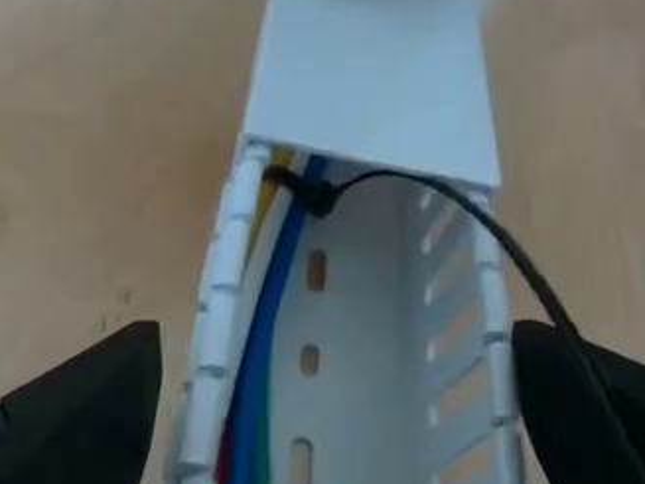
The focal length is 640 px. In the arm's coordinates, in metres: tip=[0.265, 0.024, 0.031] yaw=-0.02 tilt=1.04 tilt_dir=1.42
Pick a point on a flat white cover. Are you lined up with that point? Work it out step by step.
Flat white cover: pixel (375, 68)
Going straight down, the gripper lands at: (295, 437)
Offset right in the picture ≈ 0.005 m
Offset up in the picture ≈ 0.057 m
Picture right, in the arm's axes = (cos(yaw), sin(yaw)) = (cos(-0.02), sin(-0.02)) = (1.000, -0.020)
Picture up, in the arm's axes = (-sin(yaw), cos(yaw)) = (0.020, 1.000)
Move = offset right × picture right + offset up × picture up = 0.005 × (1.000, -0.020) + 0.057 × (0.020, 1.000) = (0.006, 0.057) m
New position = tip + move = (0.265, 0.024) + (0.006, 0.057) = (0.271, 0.081) m
Distance to move = √(0.006² + 0.057²) = 0.057 m
Lined up (within 0.02 m)? 0.057 ≥ 0.02, so no
